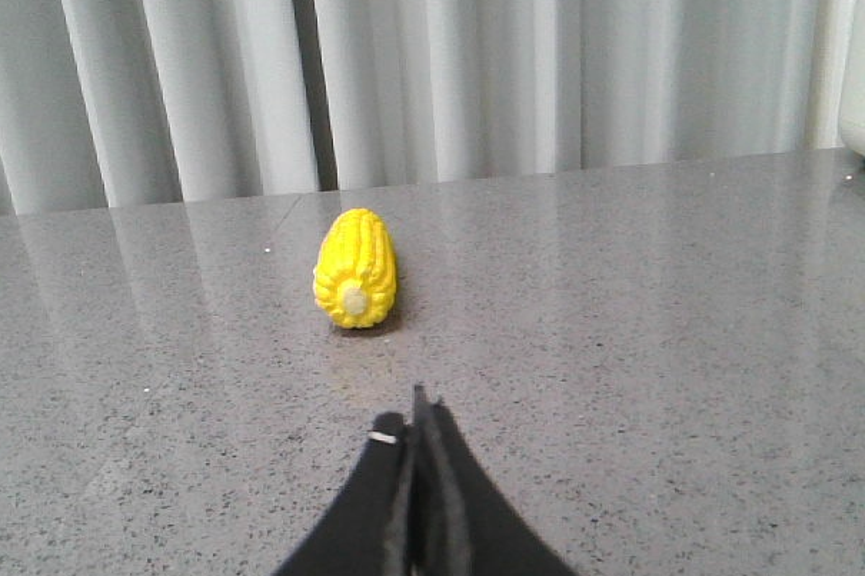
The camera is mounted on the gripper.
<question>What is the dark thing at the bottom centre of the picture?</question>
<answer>Probably the robot's gripper</answer>
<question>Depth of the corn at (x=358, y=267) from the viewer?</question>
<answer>0.406 metres</answer>
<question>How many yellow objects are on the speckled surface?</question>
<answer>Just one</answer>
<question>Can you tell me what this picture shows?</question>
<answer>A yellow ear of corn lies on a speckled grey surface in front of a pale, ridged backdrop, with a dark gripper at the bottom edge.</answer>
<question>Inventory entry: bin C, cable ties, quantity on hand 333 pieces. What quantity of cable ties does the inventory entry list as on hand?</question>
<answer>The entry lists 333 pieces on hand.</answer>
